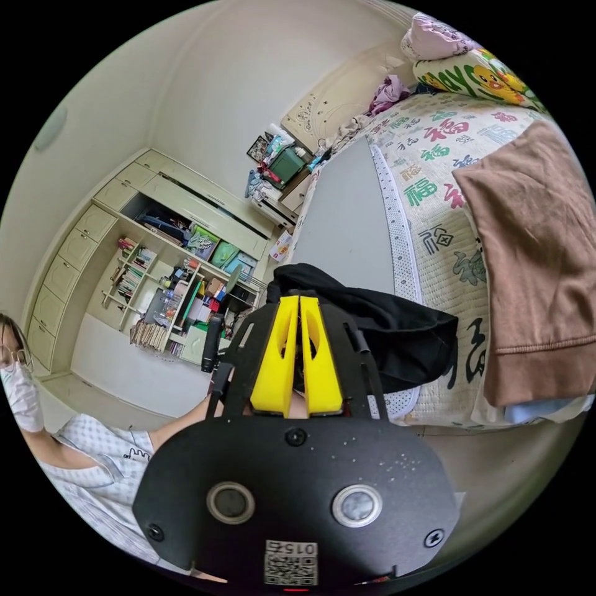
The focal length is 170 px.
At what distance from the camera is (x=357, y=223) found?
55.6 centimetres

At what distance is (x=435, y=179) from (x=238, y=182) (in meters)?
3.045

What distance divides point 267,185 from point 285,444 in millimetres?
2600

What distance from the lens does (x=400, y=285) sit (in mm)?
346

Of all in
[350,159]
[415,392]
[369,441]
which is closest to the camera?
[369,441]

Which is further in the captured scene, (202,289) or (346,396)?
(202,289)

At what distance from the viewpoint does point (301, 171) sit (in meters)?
1.858

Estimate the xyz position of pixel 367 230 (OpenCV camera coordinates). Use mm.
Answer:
(218, -226, 502)

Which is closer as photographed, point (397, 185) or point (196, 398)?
point (397, 185)

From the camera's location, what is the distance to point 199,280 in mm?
2315

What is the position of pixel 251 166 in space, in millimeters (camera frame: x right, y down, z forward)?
(-750, -2109, 2190)

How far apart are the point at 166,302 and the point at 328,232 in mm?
2364

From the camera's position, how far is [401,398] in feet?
0.810

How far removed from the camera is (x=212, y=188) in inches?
95.04

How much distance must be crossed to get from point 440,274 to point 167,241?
2.811 m

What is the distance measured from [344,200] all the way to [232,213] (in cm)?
252.4

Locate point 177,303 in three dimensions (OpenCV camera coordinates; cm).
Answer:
(-164.7, 1.8, 203.8)

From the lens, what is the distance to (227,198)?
2563 mm

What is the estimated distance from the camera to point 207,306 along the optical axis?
2546mm

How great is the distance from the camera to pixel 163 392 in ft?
6.589

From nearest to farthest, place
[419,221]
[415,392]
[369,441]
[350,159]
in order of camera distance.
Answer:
1. [369,441]
2. [415,392]
3. [419,221]
4. [350,159]

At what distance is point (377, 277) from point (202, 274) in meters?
2.613

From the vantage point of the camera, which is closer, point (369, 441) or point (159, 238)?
point (369, 441)
